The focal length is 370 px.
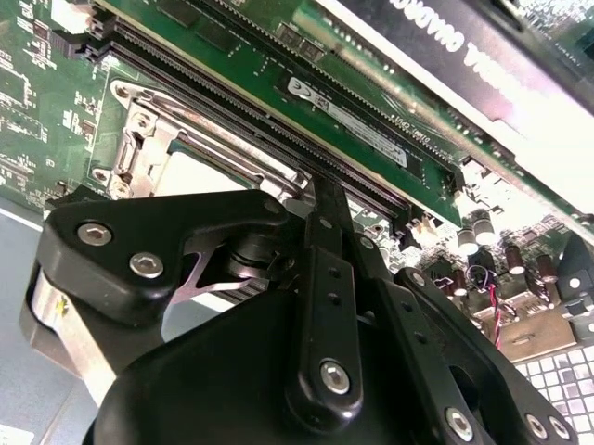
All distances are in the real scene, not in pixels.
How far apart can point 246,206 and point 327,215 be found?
30 millimetres

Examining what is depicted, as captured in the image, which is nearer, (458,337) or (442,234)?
(458,337)

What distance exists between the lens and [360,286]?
0.103m

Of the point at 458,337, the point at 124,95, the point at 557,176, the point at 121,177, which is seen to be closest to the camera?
the point at 557,176

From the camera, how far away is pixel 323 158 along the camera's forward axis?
152 mm

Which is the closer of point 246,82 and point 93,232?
point 93,232

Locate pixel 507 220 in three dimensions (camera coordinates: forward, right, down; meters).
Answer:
(0.159, 0.092, 0.000)

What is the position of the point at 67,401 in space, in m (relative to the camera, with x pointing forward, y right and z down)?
(0.181, -0.113, 0.090)

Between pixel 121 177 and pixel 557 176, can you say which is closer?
pixel 557 176

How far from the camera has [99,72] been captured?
0.142 metres

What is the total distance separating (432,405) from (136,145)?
0.487ft

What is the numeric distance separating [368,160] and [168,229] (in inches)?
2.50

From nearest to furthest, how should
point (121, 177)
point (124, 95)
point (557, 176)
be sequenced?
point (557, 176) → point (124, 95) → point (121, 177)

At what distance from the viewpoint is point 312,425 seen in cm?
5.9

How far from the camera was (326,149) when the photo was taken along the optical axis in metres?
0.143

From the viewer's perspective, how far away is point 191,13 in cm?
10.6

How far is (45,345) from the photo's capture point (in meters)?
0.081

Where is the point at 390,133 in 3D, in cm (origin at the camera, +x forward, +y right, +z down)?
(13.2, 3.4, -3.2)

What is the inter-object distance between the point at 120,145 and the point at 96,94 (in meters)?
0.022

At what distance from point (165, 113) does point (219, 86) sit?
2.9 centimetres

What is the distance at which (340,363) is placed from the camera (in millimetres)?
65

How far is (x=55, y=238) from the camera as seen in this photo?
0.223 feet

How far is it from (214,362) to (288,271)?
0.043 metres
